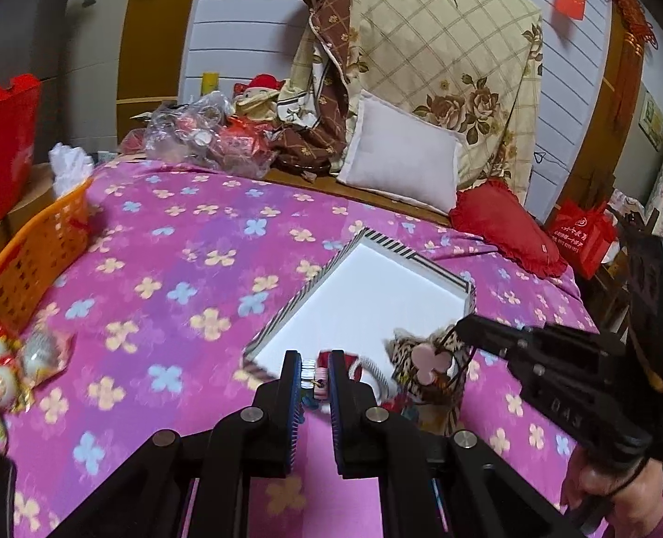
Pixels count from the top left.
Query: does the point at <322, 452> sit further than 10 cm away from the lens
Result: Yes
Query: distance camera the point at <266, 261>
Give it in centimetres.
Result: 42.9 cm or so.
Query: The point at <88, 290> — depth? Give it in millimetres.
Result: Depth: 290 mm.
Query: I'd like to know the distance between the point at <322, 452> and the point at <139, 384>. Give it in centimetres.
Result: It comes to 19.7 cm.
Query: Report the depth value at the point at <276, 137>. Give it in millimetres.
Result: Somewhere near 795 mm.
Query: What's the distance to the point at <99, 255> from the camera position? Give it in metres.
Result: It's 0.341 m away.
